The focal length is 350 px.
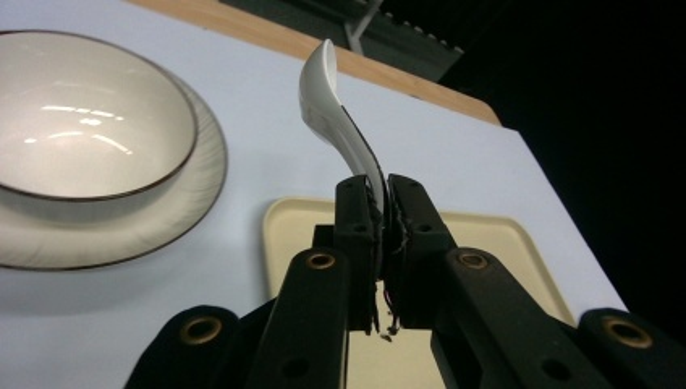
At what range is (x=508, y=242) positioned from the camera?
46.0cm

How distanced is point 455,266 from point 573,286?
0.53 m

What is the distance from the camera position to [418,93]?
606 millimetres

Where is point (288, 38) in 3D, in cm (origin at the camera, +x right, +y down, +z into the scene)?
(-7.7, -22.1, 49.4)

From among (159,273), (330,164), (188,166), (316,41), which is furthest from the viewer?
(316,41)

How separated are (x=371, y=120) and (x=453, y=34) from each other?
94.03 inches

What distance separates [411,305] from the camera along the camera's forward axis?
8.4 cm

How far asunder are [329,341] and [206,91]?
33.0cm

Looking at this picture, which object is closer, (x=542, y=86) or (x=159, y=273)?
(x=159, y=273)

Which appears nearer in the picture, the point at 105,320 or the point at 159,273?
the point at 105,320

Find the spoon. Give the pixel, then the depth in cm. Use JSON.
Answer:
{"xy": [334, 114], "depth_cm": 12.2}

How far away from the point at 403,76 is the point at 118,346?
562 mm

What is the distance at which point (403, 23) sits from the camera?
2.35 m

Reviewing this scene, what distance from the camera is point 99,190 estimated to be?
0.727ft

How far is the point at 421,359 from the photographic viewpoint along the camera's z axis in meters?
0.29

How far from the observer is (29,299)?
0.609ft

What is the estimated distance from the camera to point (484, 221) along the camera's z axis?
448 mm

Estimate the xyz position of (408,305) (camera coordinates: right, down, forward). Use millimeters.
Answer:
(16, 27, 84)
